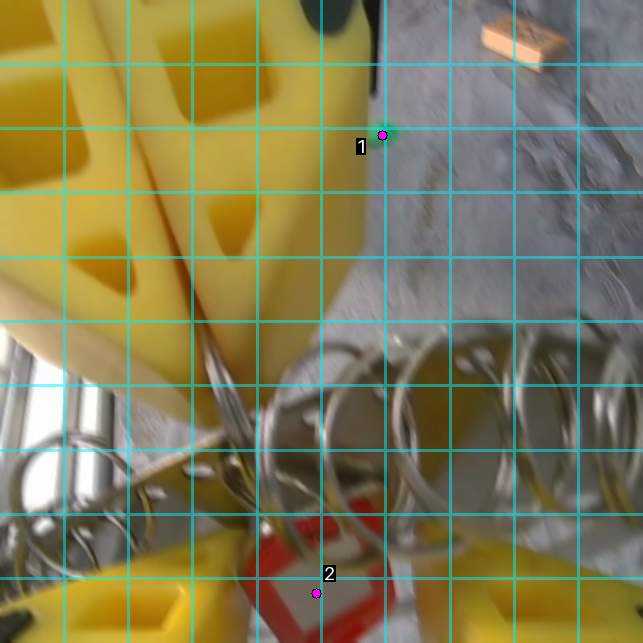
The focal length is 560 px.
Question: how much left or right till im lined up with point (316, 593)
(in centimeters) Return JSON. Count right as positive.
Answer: {"right_cm": -0.3}

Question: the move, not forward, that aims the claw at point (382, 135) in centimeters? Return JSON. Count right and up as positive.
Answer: {"right_cm": 3.8, "up_cm": 3.7}

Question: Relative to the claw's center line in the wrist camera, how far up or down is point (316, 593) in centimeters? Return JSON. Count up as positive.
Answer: {"up_cm": -0.4}

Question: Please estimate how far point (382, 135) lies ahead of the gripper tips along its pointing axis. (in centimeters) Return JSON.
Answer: {"value_cm": 34.0}

